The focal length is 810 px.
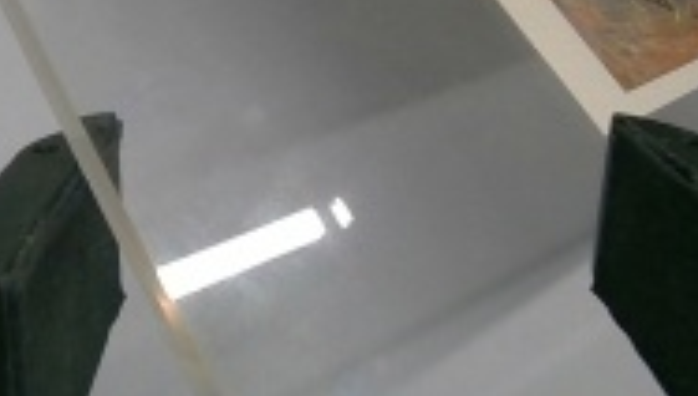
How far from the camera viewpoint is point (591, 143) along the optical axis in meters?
0.225

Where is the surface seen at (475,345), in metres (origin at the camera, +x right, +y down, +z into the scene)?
(0.026, 0.030, 0.175)

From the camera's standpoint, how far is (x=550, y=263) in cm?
19.6

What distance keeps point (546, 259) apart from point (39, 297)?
0.479 ft

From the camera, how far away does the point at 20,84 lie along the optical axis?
0.542 ft

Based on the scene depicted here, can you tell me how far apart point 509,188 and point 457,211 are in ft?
0.061

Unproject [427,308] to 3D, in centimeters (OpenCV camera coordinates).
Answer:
(1.6, 2.3, 17.4)

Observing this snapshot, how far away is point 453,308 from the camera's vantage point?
0.177 meters

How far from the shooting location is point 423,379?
0.166 metres

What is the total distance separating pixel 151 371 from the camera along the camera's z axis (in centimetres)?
13.9

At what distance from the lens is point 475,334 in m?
0.176

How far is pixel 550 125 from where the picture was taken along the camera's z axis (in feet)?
0.723

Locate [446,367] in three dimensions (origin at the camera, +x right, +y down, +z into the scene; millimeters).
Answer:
(19, 34, 169)

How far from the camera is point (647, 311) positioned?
92 millimetres
